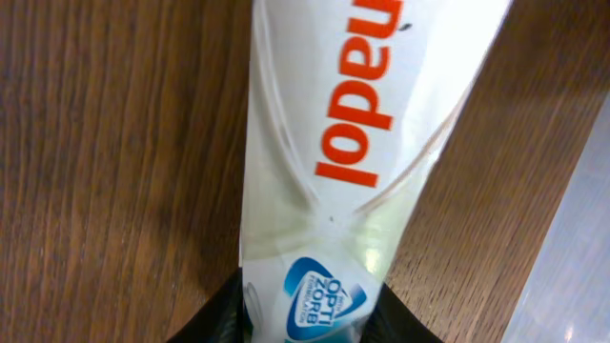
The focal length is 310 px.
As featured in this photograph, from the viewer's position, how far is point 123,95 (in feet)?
0.291

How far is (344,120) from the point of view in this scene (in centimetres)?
6.1

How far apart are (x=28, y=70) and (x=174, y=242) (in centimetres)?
6.4

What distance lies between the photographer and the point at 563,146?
4.00 inches

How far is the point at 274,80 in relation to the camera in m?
0.061

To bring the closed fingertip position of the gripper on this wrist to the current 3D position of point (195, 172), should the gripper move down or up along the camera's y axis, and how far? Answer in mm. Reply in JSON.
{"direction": "up", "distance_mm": 34}

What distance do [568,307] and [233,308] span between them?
0.130 metres

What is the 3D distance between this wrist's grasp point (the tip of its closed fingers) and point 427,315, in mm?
55

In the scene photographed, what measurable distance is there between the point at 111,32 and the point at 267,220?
69mm

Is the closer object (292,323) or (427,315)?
(292,323)

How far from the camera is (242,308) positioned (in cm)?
7.6

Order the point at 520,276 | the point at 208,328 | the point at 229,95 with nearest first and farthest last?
1. the point at 208,328
2. the point at 229,95
3. the point at 520,276

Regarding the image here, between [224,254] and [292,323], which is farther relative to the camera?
[224,254]

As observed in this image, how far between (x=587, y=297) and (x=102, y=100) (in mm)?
184

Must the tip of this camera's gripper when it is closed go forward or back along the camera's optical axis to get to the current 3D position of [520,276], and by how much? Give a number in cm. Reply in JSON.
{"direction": "forward", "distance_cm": 1.9}

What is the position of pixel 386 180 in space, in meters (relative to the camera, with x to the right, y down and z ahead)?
(0.017, 0.002, 0.065)

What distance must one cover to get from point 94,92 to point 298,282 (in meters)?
0.078

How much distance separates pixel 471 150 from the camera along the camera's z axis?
0.100m

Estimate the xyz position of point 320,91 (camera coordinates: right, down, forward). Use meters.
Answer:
(0.003, -0.016, 0.060)

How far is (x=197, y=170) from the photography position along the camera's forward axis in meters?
0.095

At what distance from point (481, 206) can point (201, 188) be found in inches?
3.68

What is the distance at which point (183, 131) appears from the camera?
92mm

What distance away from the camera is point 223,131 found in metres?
0.092

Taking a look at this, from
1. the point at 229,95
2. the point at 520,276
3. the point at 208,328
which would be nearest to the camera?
the point at 208,328

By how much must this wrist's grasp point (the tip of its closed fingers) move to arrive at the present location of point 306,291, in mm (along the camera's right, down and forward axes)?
(1, -7, -27)

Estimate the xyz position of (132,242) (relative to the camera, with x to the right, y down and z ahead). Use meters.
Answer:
(-0.057, 0.023, 0.100)

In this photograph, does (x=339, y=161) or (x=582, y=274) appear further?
(x=582, y=274)
